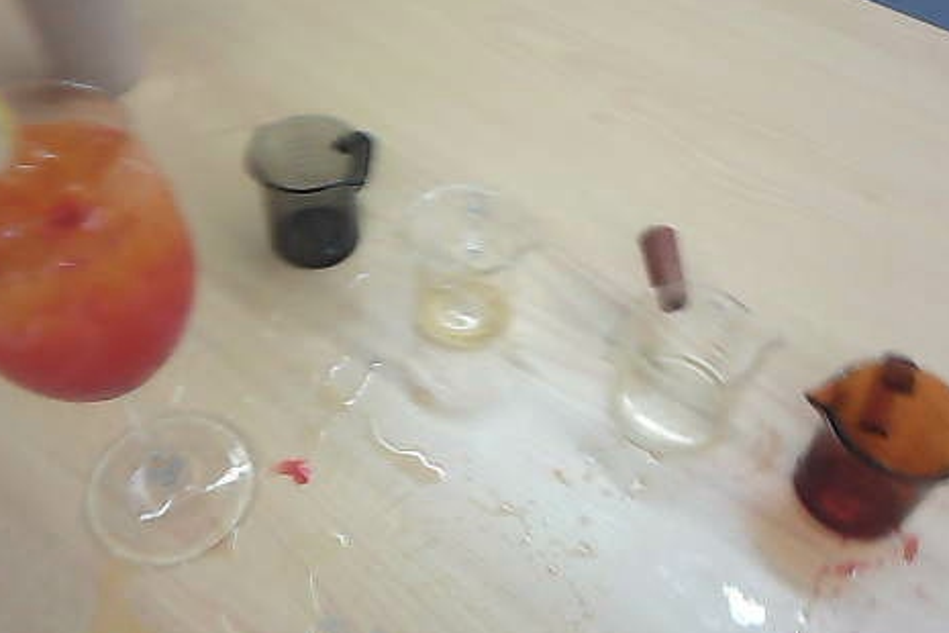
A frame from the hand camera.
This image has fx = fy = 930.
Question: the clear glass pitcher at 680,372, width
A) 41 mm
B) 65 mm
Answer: B

